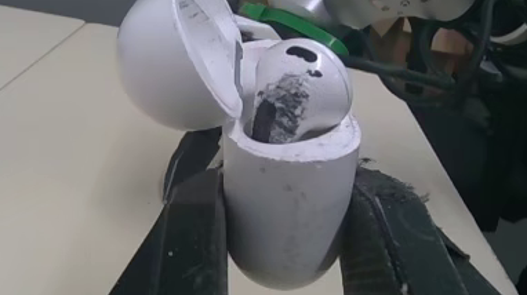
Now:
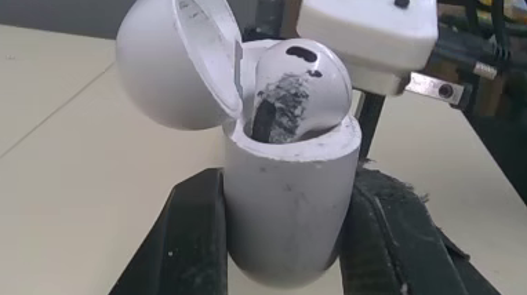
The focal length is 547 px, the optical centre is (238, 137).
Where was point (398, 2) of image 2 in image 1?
moved
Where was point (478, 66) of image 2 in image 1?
moved
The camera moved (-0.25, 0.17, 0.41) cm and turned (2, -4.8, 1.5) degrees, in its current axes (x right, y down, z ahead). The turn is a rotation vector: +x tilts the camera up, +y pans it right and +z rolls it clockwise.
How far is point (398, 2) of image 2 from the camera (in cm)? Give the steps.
Same point in image 1: it moved, so can't triangulate
Depth ≈ 19.1 cm
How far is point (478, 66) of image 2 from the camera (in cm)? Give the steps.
Same point in image 1: it moved, so can't triangulate
Depth ≈ 21.6 cm
